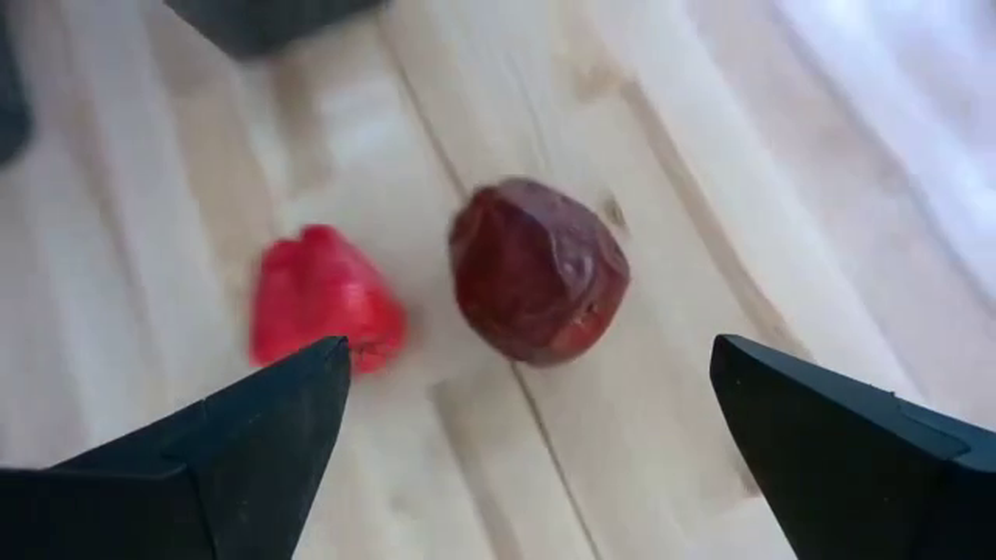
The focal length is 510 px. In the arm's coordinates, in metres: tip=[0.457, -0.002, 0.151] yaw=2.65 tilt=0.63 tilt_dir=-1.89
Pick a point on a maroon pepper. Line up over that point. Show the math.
Maroon pepper: pixel (540, 269)
Spot straight below the gripper: (555, 395)
Error right in the image ~ -0.004 m
Error up in the image ~ 0.046 m
Image right, in the arm's axes = (cos(yaw), sin(yaw)) = (cos(2.65), sin(2.65)) = (-0.882, 0.472)
Image up, in the arm's axes = (-sin(yaw), cos(yaw)) = (-0.472, -0.882)
Move = error right * image right + error up * image up = -0.004 * (-0.882, 0.472) + 0.046 * (-0.472, -0.882) = (-0.018, -0.042) m
New position = tip + move = (0.457, -0.002) + (-0.018, -0.042) = (0.439, -0.044) m
Length of the move = sqrt((-0.018)**2 + (-0.042)**2) = 0.046 m
Lined up to begin with (within 0.02 m)? 0.046 >= 0.02, so no
